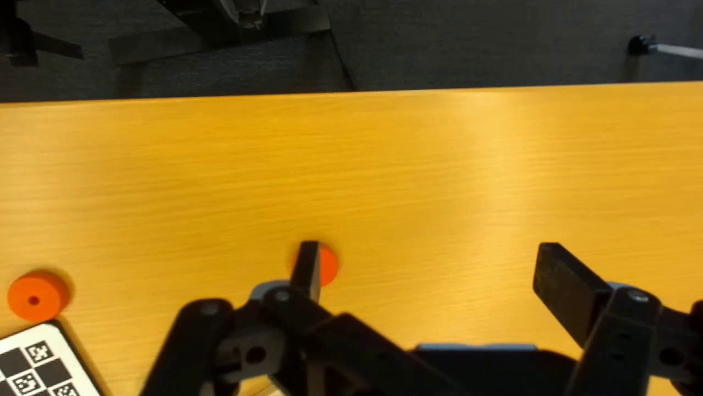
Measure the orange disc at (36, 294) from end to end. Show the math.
True span ≈ 3.7 cm
Edge pixels: (19, 277), (57, 315)
Span in pixels = sqrt((57 - 19)^2 + (315 - 277)^2) = 54 px
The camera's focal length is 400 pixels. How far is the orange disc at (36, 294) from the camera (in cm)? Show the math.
Depth = focal length * true span / span in pixels = 400 * 3.7 / 54 = 27.4 cm
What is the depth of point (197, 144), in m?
0.294
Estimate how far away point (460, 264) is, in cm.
34.7
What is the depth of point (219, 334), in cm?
9.8
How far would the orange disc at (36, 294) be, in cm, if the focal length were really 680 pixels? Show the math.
Depth = focal length * true span / span in pixels = 680 * 3.7 / 54 = 46.6 cm
